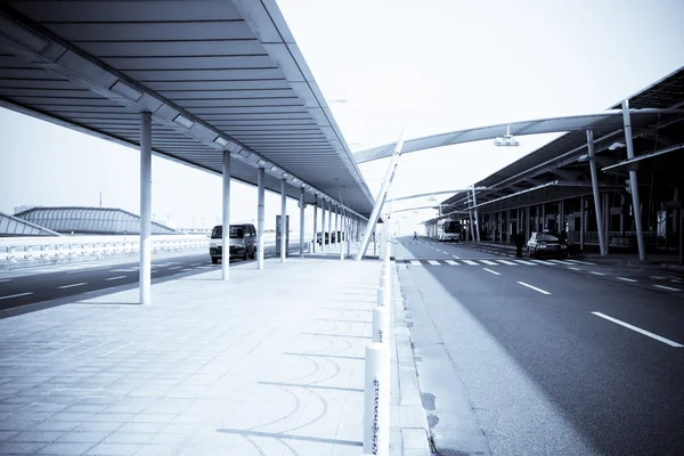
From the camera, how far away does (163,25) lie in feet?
20.3

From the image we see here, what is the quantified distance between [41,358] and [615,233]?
152 ft

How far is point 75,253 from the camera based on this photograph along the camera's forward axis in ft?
77.9

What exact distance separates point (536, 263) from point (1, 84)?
22221mm

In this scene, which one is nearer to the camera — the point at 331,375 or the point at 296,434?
the point at 296,434

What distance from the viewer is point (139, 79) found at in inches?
336

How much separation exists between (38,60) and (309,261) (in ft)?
60.3

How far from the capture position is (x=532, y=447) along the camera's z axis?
3.59 meters

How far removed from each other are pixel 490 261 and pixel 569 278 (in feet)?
29.3

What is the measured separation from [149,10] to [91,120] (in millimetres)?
7185

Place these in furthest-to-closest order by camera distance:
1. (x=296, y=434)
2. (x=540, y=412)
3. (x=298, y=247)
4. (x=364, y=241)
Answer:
(x=298, y=247) > (x=364, y=241) > (x=540, y=412) > (x=296, y=434)

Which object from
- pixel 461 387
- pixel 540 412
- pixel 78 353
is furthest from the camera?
pixel 78 353

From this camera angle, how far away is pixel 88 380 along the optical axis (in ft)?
16.3

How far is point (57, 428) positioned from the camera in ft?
12.3

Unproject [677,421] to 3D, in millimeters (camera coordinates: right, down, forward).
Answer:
(2900, 1669, 4020)

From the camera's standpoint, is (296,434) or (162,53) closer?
(296,434)

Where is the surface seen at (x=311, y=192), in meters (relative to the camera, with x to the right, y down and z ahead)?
(-1.98, -2.35, 30.52)

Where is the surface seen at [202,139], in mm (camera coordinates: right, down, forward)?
(-3826, -2421, 12750)

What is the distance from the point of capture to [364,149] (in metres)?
27.2

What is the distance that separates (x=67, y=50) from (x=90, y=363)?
4.64 metres

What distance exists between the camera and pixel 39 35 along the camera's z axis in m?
6.49

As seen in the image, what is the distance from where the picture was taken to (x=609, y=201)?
40562 mm

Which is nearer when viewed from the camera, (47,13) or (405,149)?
(47,13)
